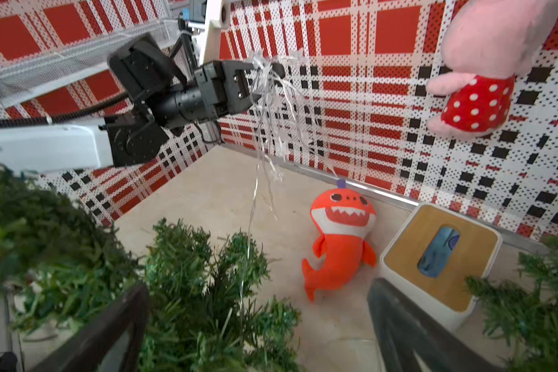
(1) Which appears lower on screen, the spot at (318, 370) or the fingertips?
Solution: the spot at (318, 370)
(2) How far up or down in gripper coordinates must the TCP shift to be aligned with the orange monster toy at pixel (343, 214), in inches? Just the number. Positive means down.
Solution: 7.2
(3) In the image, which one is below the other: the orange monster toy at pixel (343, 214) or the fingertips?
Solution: the fingertips
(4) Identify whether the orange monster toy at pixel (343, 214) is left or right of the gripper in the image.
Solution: right
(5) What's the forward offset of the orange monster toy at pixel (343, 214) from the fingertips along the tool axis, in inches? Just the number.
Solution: 11.9
